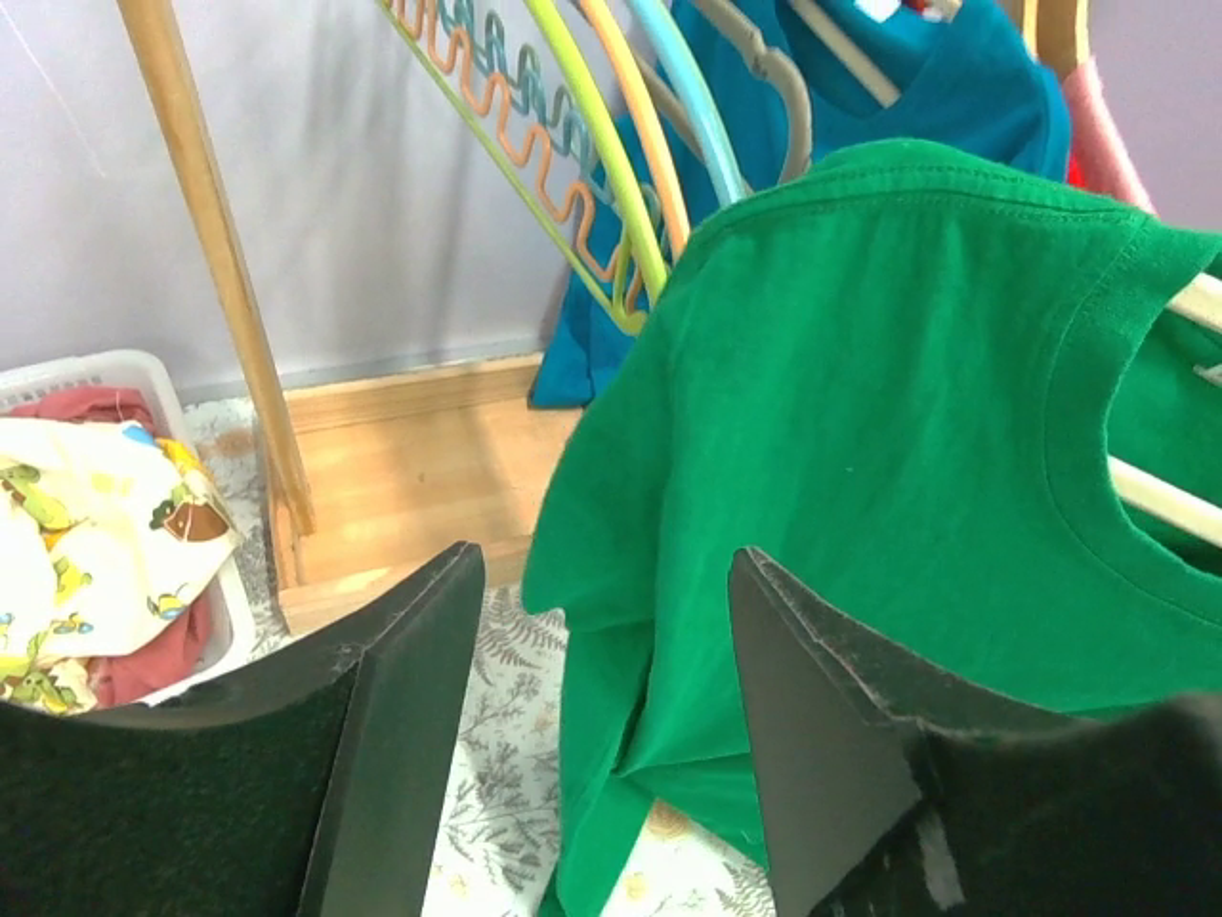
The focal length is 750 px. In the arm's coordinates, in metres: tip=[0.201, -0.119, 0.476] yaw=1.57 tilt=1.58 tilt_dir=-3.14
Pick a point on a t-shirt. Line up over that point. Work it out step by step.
T-shirt: at (860, 383)
Going straight down, the gripper lands: below the picture
Gap right in the picture ~ 0.086 m
Gap up in the picture ~ 0.091 m
Picture right, in the arm's axes = (cos(yaw), sin(yaw)) = (cos(1.57), sin(1.57)) = (0.001, 1.000)
Picture up, in the arm's axes = (-sin(yaw), cos(yaw)) = (-1.000, 0.001)
Move = gap right * picture right + gap up * picture up = 0.086 * (0.001, 1.000) + 0.091 * (-1.000, 0.001) = (-0.091, 0.086) m
New position = tip + move = (0.201, -0.119) + (-0.091, 0.086) = (0.110, -0.033) m
Length of the move = sqrt((-0.091)**2 + 0.086**2) = 0.125 m
Lined up before moving (within 0.02 m)? 0.125 >= 0.02, so no
